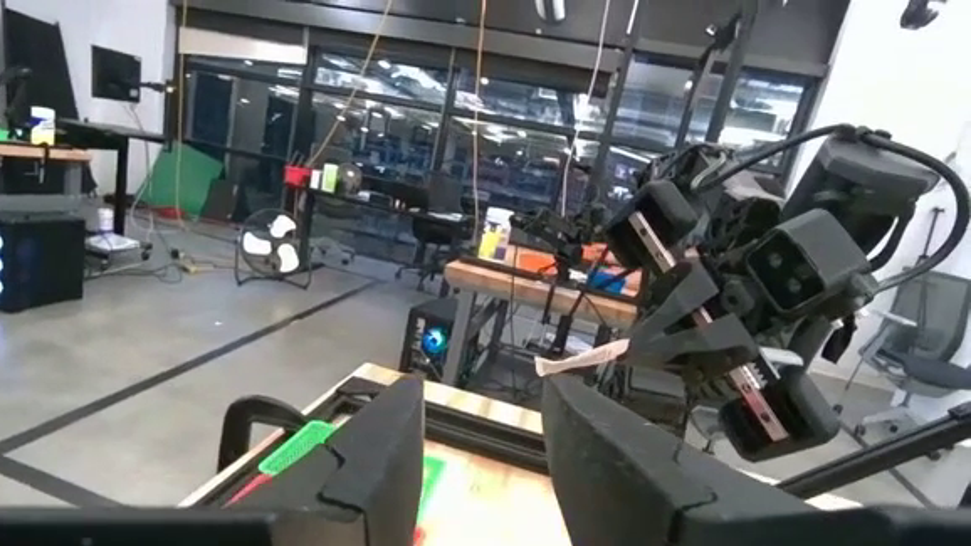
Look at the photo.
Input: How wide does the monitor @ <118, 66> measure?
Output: I'd put it at 31 centimeters.
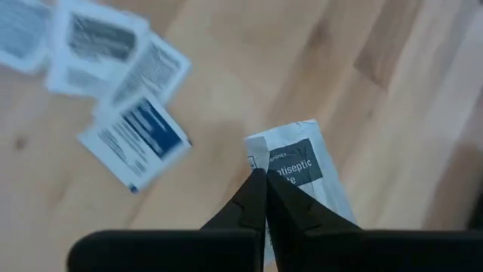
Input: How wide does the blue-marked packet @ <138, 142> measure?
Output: I'd put it at 5 centimeters.
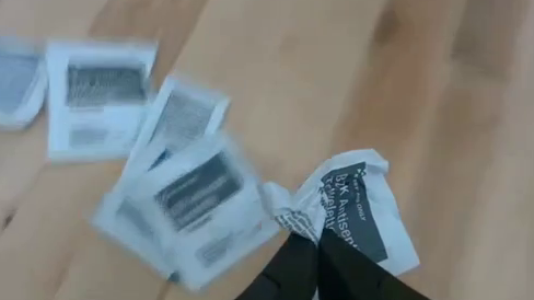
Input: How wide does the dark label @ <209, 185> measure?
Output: I'd put it at 2 centimeters.
